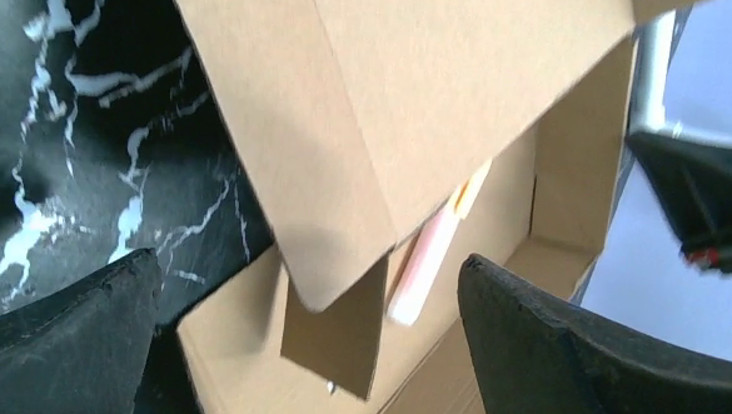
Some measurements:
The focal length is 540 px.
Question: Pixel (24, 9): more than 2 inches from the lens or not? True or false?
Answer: true

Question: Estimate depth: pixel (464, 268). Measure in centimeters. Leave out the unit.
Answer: 15.1

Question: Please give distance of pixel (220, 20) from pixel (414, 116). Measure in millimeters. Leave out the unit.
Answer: 93

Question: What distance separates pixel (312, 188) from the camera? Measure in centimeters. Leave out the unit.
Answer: 15.9

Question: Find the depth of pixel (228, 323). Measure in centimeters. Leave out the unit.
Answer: 22.8

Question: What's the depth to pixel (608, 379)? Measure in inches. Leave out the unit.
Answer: 3.1

